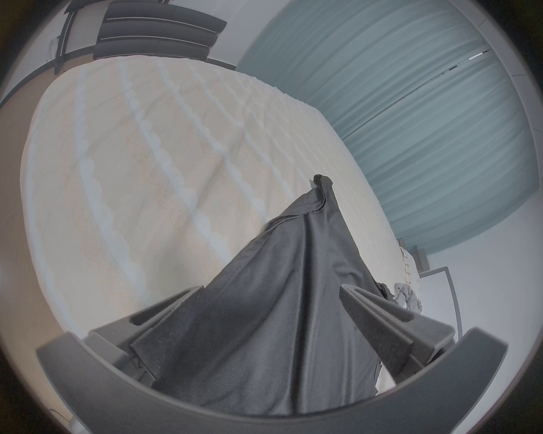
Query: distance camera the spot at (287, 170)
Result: Approximately 26.4 centimeters.
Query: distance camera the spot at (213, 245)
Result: Approximately 13.4 centimeters.
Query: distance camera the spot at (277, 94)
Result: Approximately 48.1 centimeters.
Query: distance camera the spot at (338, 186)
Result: Approximately 42.1 centimeters.
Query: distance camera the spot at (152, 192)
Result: Approximately 11.1 centimeters.
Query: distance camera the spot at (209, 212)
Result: Approximately 14.2 centimeters.
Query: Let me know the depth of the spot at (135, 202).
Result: Approximately 9.8 centimeters.
